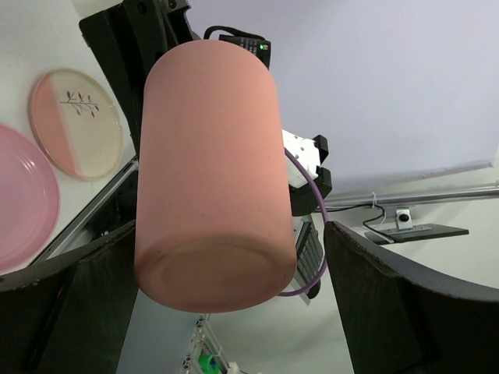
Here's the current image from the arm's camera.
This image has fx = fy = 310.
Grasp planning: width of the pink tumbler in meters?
~0.059 m
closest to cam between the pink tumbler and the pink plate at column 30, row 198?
The pink tumbler
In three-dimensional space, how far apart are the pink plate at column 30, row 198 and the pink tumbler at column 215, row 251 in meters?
~0.486 m
